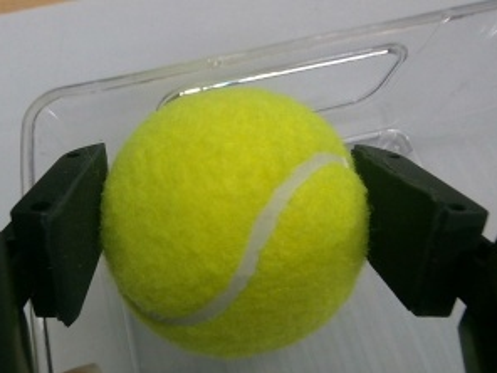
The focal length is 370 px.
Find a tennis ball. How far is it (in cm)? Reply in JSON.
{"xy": [235, 207], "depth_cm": 7.5}
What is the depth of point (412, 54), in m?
0.126
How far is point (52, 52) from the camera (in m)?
0.210
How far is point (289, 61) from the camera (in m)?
0.115
